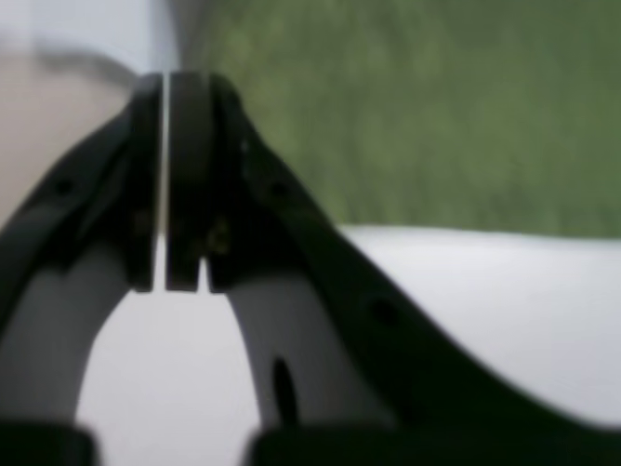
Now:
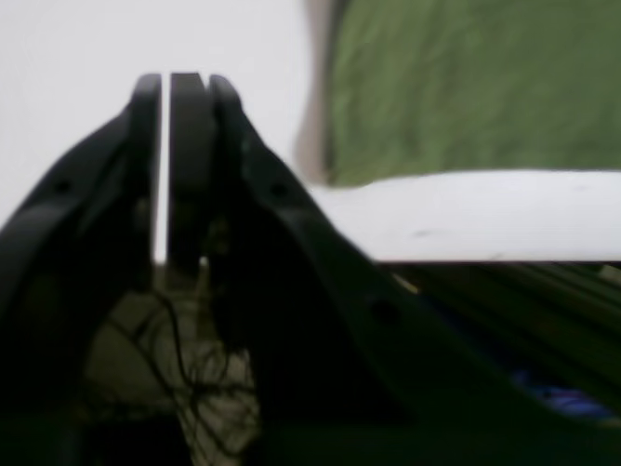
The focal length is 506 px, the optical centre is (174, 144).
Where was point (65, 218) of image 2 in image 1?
on the gripper
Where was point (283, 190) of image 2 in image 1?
on the gripper
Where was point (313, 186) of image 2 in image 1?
hidden
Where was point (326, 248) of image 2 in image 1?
on the gripper
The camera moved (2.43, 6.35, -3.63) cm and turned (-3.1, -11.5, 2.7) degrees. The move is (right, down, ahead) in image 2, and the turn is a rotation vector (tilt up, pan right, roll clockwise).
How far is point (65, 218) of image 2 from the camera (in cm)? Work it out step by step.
Same point in image 1: it moves with the camera, so can't triangulate
Estimated depth: about 7.8 cm
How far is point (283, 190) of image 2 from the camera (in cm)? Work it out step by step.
Same point in image 1: it moves with the camera, so can't triangulate
Estimated depth: about 8.7 cm
